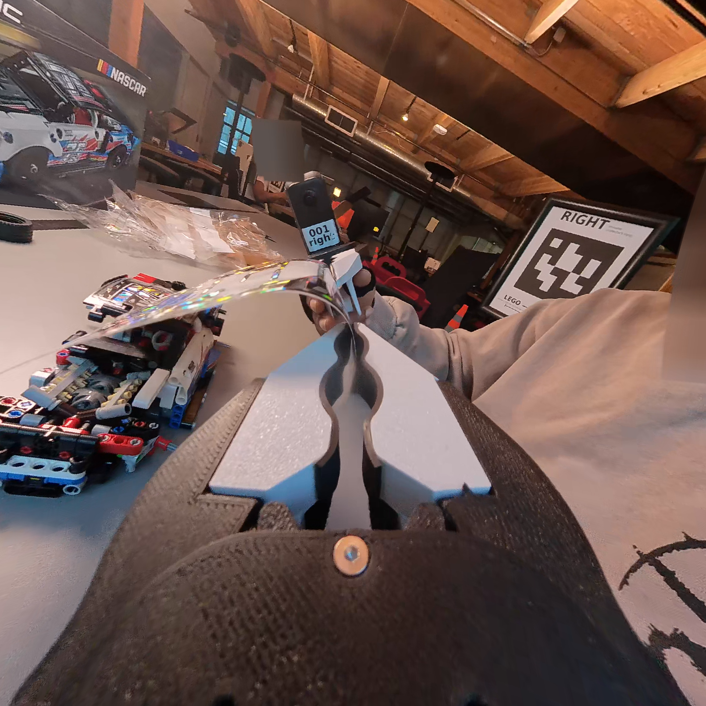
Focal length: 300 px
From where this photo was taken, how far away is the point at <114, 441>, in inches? 6.8
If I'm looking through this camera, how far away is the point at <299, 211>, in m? 0.336
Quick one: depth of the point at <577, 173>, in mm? 3786
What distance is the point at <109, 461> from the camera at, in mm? 177
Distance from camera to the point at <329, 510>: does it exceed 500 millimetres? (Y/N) N
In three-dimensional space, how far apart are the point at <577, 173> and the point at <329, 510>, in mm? 5186
